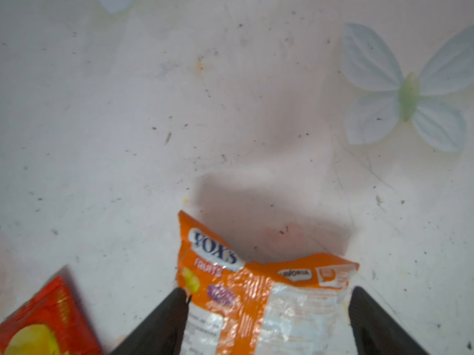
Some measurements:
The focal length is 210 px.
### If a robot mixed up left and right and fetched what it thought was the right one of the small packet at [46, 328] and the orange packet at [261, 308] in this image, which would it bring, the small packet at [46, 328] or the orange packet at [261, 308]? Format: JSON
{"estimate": "the small packet"}

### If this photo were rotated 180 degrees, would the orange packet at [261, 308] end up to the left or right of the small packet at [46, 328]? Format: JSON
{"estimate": "left"}

